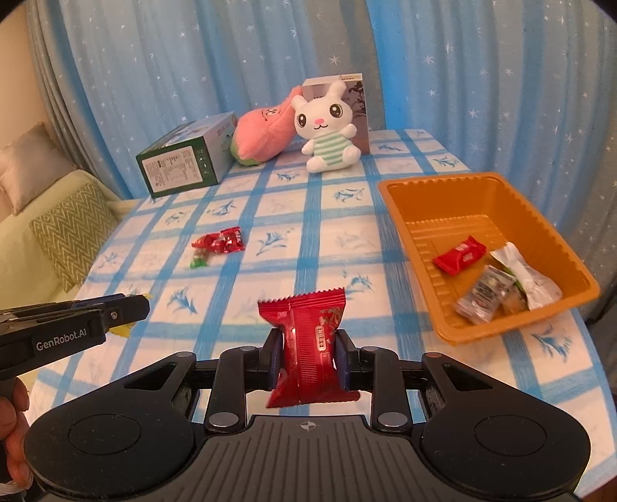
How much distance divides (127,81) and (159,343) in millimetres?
1192

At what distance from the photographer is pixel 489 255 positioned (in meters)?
0.352

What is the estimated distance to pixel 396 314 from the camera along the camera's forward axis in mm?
320

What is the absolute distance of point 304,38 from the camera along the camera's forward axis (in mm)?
660

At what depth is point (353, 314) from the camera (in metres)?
0.332

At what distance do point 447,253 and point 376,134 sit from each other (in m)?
0.537

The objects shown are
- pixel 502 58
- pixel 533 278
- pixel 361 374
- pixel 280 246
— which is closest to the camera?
pixel 361 374

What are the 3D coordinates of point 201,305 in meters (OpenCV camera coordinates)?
(-0.146, 0.053, 0.382)

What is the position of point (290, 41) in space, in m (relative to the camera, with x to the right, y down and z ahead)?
(-0.052, -0.703, 0.697)

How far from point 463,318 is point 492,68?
737 millimetres

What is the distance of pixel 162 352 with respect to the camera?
13.05 inches

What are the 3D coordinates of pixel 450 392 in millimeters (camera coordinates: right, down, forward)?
(38, 33, 64)

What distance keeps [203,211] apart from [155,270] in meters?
0.170

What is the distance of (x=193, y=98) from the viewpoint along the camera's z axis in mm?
853

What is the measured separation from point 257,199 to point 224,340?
1.044 feet

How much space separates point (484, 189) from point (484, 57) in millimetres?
509

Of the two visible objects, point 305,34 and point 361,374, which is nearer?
point 361,374

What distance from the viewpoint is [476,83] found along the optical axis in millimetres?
593

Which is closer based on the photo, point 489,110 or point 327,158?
point 327,158

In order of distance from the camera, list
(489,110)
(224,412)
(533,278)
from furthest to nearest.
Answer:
(489,110) > (533,278) > (224,412)

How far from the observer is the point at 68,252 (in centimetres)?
95.5

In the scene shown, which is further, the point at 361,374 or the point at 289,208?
the point at 289,208

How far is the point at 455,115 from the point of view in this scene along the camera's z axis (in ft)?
2.234
